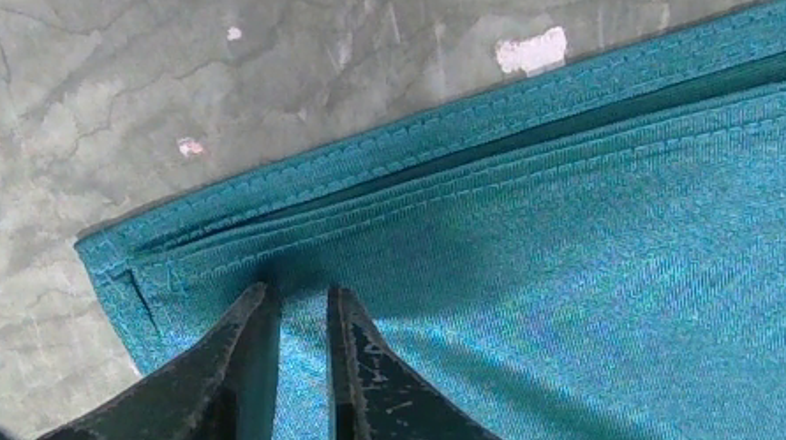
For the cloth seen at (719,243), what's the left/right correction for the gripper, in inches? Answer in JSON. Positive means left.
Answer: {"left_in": -3.1}
